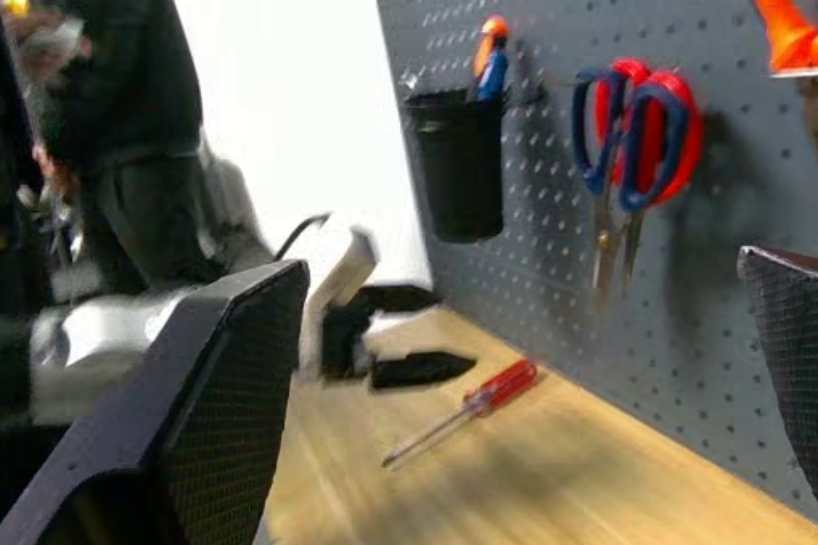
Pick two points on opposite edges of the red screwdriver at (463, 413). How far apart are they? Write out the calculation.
Physical size ≈ 17.3 cm
Edges: (381, 464), (537, 368)
Apparent size = sqrt((537 - 381)^2 + (464 - 368)^2) = 183 px
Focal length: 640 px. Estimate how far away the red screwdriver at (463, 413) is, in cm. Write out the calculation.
Depth = focal length * physical size / apparent size = 640 * 17.3 / 183 = 60.5 cm
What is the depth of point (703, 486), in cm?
44.0
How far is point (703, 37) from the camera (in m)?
0.354
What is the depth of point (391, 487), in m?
0.518
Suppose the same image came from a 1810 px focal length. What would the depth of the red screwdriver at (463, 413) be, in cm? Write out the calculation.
Depth = focal length * physical size / apparent size = 1810 * 17.3 / 183 = 171.1 cm
